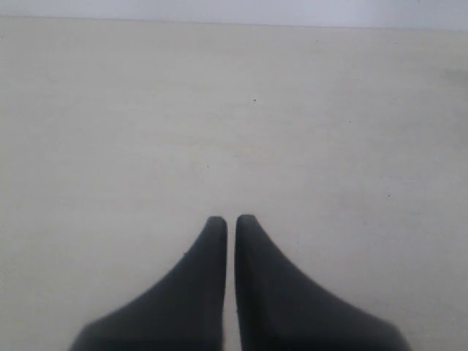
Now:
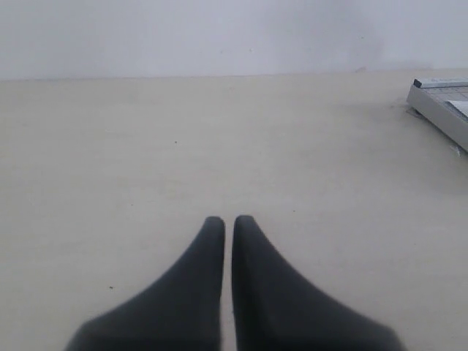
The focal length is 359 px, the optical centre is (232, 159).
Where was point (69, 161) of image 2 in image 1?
[143, 108]
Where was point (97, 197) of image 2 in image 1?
[170, 152]
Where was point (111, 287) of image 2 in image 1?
[181, 253]
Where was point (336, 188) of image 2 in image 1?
[439, 177]
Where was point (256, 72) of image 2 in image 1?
[348, 23]
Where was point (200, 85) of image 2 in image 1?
[283, 35]
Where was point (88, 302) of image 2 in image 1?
[158, 265]
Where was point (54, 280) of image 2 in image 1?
[125, 236]
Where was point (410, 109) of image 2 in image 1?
out of view
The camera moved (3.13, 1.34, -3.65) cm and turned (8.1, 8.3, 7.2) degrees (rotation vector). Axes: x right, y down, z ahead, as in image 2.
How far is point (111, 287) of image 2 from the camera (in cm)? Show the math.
In image 1: (181, 253)
Lens distortion: small
Without the rotation = (181, 253) rotated by (-8.1, -8.3, -7.2) degrees = (139, 323)
Shift in y = 323 − 287 = 36 px
Pixels from centre = 323 − 159 = 164 px
Depth = (focal length × move down − pixels from centre × move ahead) / shift = (359 × 1.34 − 164 × (-3.65)) / 36 = (481.06 − (-598.6)) / 36 = 1079.66 / 36 = 30.0 cm
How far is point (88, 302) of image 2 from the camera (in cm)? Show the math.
In image 1: (158, 265)
Lens distortion: small
Without the rotation = (158, 265) rotated by (-8.1, -8.3, -7.2) degrees = (115, 342)
Shift in y = 342 − 302 = 40 px
Pixels from centre = 342 − 159 = 183 px
Depth = (focal length × move down − pixels from centre × move ahead) / shift = (359 × 1.34 − 183 × (-3.65)) / 40 = (481.06 − (-667.95)) / 40 = 1149.01 / 40 = 28.7 cm
